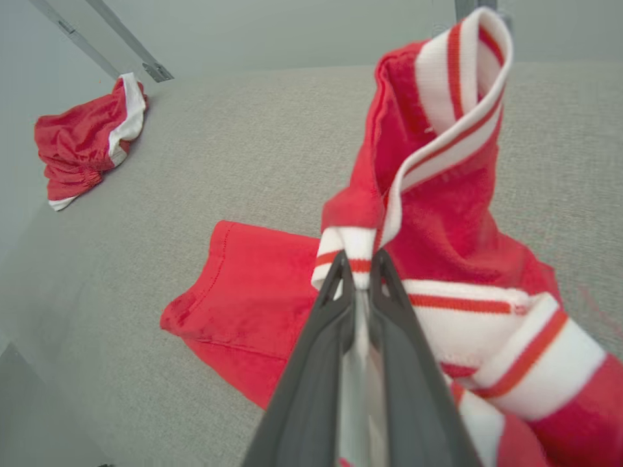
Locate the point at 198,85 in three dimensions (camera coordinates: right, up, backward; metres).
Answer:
(-0.177, 0.236, -0.531)

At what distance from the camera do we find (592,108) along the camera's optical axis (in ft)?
0.730

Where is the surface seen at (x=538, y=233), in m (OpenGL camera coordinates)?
(0.150, 0.000, -0.194)

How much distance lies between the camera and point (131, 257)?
1.239 ft

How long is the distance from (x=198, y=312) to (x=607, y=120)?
1.159 feet

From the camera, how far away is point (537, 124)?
0.235 metres

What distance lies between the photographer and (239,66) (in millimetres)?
894

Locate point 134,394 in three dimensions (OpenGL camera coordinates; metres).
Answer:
(-0.156, -0.143, -0.300)

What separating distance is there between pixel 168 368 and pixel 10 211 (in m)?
0.861

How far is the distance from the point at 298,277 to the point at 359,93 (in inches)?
8.72

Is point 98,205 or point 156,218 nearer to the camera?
point 156,218

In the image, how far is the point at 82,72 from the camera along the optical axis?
963mm

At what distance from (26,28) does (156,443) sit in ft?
3.479

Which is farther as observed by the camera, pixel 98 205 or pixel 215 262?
pixel 98 205

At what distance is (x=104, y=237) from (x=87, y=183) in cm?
12.4

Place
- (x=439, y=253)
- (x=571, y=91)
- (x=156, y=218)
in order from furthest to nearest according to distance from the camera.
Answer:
1. (x=156, y=218)
2. (x=571, y=91)
3. (x=439, y=253)

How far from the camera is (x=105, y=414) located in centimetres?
31.6

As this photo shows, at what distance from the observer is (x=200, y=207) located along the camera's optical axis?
36.0cm

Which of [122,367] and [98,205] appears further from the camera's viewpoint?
[98,205]

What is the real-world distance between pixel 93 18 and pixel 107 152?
0.762m

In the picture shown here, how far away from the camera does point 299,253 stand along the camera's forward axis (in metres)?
0.258

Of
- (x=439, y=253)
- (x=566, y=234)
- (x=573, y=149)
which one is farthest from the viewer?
(x=573, y=149)

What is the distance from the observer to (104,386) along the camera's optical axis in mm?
327
